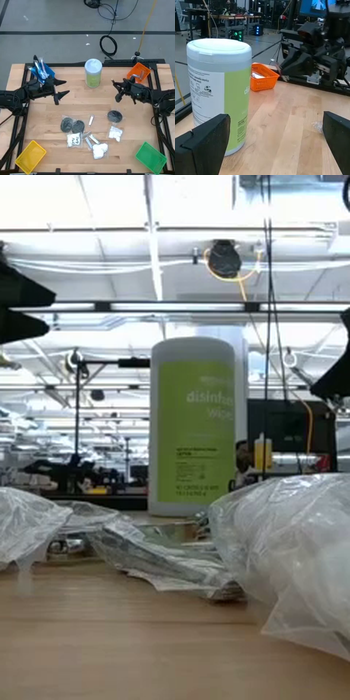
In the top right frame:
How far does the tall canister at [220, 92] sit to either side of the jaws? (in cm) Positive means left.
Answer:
7.6
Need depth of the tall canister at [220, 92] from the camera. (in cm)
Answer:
24.7
